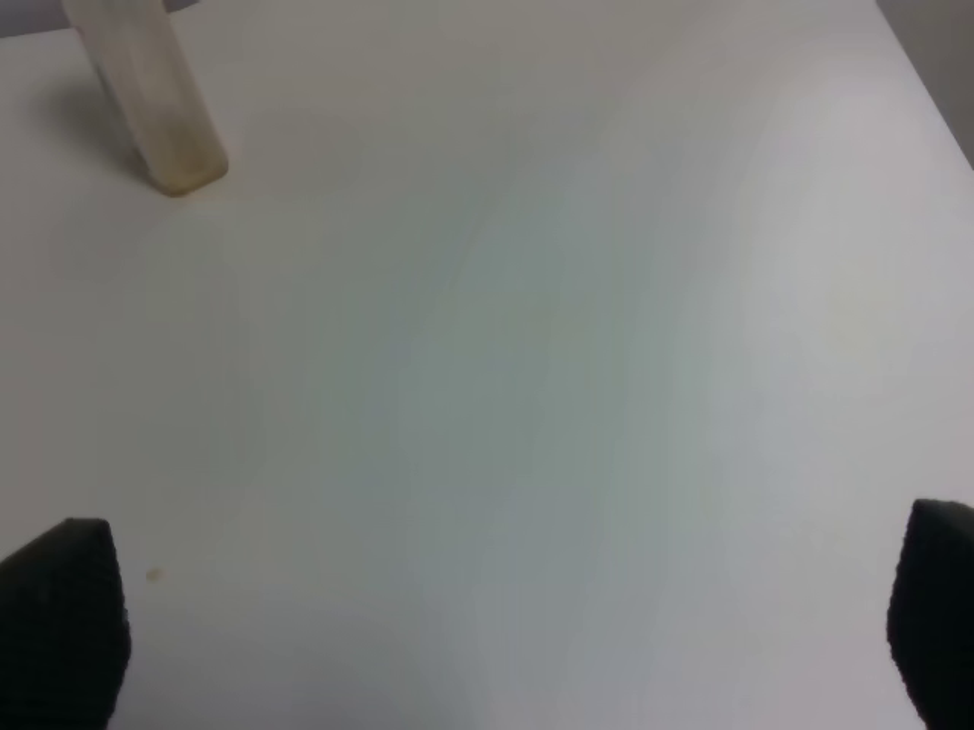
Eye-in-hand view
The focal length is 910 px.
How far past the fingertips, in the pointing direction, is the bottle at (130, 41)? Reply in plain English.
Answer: In the gripper's forward direction, the gap from the tips to the bottle at (130, 41) measures 36.7cm.
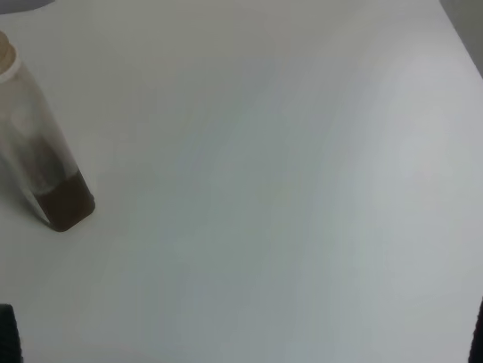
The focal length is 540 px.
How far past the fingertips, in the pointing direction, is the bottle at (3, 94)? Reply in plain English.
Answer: In the gripper's forward direction, the gap from the tips to the bottle at (3, 94) measures 21.4cm.
